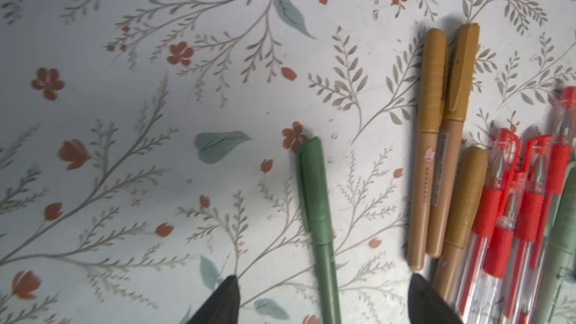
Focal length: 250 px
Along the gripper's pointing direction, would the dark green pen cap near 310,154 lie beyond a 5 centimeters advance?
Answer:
Yes.
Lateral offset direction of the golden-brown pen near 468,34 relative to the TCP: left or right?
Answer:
Right.
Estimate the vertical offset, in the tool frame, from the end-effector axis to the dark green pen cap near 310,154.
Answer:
Up 2.0 centimeters.
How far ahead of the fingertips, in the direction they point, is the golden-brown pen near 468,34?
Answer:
Approx. 9.5 centimeters.
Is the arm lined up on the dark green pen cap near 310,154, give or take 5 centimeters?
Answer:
Yes.
